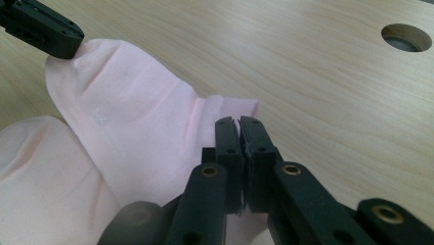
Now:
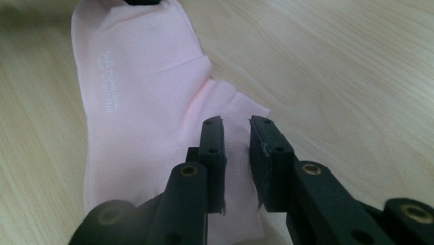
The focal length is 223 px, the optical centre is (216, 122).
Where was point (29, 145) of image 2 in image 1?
out of view
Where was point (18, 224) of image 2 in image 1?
out of view
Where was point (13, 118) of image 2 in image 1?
out of view
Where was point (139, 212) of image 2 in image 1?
on the gripper
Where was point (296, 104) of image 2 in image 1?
hidden
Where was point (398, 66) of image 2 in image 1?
hidden
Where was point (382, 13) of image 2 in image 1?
[264, 96]
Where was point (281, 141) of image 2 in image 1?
on the gripper
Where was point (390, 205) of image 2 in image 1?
on the gripper
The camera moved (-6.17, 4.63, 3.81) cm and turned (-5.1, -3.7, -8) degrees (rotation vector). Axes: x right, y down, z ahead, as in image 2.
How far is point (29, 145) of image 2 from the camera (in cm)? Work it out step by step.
Match in image 1: out of view, so can't triangulate
Depth by eye ~ 12.9 cm
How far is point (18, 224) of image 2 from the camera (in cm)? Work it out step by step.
Match in image 1: out of view, so can't triangulate
Depth by eye ~ 11.0 cm
